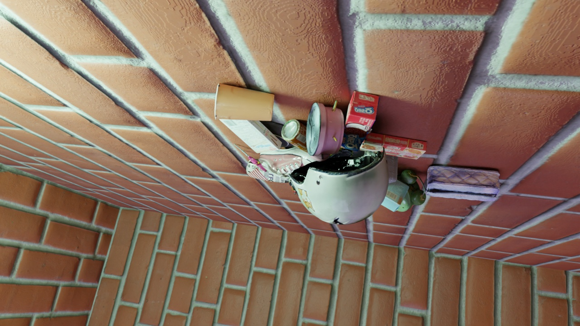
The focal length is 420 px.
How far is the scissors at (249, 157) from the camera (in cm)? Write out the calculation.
Opposite edges: (233, 144), (267, 171)
True size across the view ≈ 13.4 cm
Apparent size = √((267 - 233)² + (171 - 144)²) = 43 px
Distance from the camera = focal length × true size / apparent size = 420 × 13.4 / 43 = 130.9 cm
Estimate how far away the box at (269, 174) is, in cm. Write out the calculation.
Opposite edges: (246, 170), (288, 177)
True size across the view ≈ 14.7 cm
Apparent size = √((288 - 246)² + (177 - 170)²) = 43 px
Distance from the camera = focal length × true size / apparent size = 420 × 14.7 / 43 = 143.6 cm
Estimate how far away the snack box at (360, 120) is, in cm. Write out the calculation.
Opposite edges: (365, 92), (354, 150)
True size across the view ≈ 13.1 cm
Apparent size = √((365 - 354)² + (150 - 92)²) = 59 px
Distance from the camera = focal length × true size / apparent size = 420 × 13.1 / 59 = 93.3 cm
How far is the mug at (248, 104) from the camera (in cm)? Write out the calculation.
Opposite edges: (215, 100), (273, 107)
True size across the view ≈ 12.8 cm
Apparent size = √((273 - 215)² + (107 - 100)²) = 58 px
Distance from the camera = focal length × true size / apparent size = 420 × 12.8 / 58 = 92.7 cm
